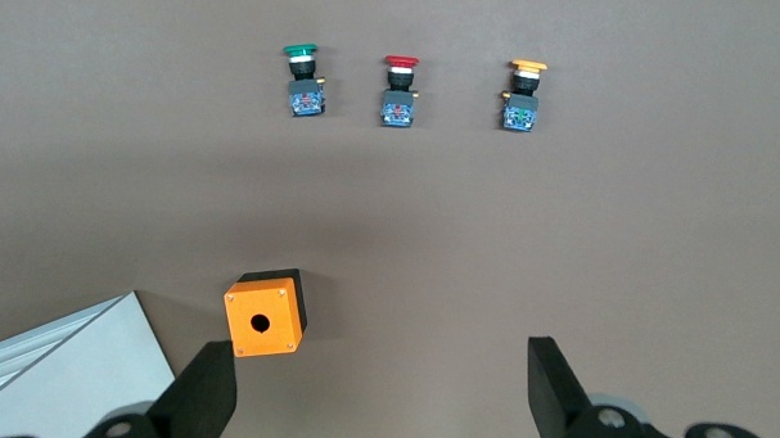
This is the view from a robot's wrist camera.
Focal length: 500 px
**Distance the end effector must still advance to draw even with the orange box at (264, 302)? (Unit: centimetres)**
38.2 cm along the approach axis.

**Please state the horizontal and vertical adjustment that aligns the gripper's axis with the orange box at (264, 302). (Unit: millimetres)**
To center the orange box at (264, 302) on the tool axis, the gripper moves 154 mm left and 138 mm down.

